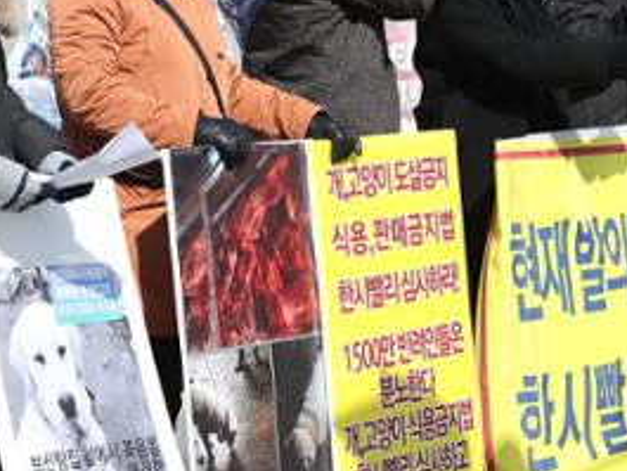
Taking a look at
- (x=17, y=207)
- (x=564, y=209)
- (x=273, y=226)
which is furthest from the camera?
(x=564, y=209)

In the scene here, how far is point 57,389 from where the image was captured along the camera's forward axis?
571cm

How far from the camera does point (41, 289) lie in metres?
5.73

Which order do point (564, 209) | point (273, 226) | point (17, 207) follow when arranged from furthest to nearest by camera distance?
point (564, 209)
point (273, 226)
point (17, 207)

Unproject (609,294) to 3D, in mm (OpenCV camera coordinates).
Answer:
(936, 187, 8275)

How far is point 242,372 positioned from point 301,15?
109 cm

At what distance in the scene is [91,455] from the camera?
5.75 metres

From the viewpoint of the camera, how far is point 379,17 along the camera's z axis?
282 inches

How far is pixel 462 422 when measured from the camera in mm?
7437

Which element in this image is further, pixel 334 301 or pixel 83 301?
pixel 334 301

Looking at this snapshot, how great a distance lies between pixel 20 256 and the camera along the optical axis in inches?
225

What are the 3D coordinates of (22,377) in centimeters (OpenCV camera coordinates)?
(-63, 31, 562)

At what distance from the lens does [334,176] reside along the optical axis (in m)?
6.93

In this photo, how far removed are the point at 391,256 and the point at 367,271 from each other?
0.45 ft

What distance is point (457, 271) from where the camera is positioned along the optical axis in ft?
24.4

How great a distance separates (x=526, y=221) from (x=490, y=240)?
17cm

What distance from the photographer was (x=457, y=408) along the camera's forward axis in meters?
7.43

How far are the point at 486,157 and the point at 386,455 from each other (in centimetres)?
118

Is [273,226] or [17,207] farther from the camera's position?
[273,226]

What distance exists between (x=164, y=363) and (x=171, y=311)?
0.13 metres

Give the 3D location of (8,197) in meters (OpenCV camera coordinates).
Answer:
(-0.65, -0.08, 5.51)

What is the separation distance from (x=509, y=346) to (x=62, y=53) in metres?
2.06
